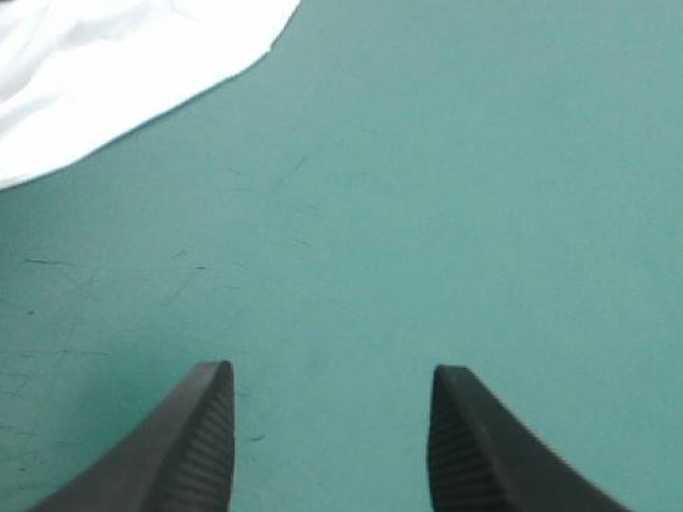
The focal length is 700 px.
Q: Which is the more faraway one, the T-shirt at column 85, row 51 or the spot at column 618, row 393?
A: spot at column 618, row 393
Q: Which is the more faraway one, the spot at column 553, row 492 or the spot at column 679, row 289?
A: spot at column 679, row 289
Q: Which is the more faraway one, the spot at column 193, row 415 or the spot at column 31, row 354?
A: spot at column 31, row 354
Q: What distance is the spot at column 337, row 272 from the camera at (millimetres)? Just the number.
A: 389
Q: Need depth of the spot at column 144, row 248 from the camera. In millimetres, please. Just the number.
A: 361
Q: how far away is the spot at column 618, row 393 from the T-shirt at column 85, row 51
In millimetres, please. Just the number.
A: 358
